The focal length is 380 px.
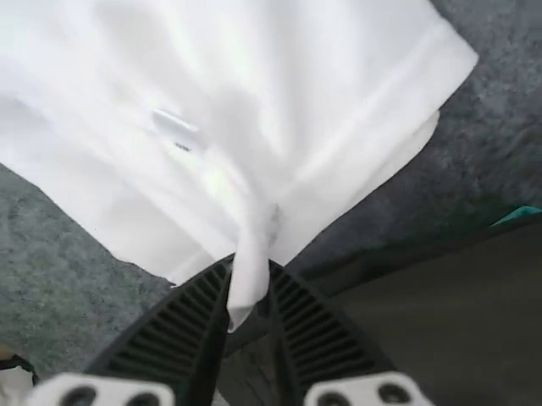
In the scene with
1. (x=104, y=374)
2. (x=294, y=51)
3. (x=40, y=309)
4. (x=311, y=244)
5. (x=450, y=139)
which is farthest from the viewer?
(x=40, y=309)

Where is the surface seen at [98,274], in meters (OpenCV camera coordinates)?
(-0.092, 0.036, 0.194)

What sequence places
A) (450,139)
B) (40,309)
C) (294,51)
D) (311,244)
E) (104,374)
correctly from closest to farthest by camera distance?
(104,374), (294,51), (450,139), (311,244), (40,309)

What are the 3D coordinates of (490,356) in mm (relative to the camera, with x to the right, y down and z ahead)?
(84, 61, 152)

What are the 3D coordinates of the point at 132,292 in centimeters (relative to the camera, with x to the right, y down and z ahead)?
(-7.6, 4.6, 19.8)

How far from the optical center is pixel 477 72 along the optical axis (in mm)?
145

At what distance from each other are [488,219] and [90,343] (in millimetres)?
218

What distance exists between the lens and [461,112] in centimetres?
15.1

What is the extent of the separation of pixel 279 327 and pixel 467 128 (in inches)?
4.42

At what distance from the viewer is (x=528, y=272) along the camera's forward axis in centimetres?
13.8

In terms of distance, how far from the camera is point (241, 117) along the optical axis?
142mm

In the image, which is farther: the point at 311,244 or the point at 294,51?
the point at 311,244

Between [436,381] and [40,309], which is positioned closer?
[436,381]

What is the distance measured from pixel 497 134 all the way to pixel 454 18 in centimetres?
4.9

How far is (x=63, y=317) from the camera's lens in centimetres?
20.9

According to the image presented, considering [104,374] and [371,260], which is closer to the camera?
[104,374]

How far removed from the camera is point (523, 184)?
0.539 ft

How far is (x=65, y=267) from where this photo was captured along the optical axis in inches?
7.61

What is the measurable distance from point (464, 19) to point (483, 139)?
47 millimetres

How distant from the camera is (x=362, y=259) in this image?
16.9 cm

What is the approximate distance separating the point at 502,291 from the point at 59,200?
0.181 metres

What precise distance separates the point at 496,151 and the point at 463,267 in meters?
0.052

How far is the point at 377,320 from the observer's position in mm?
150
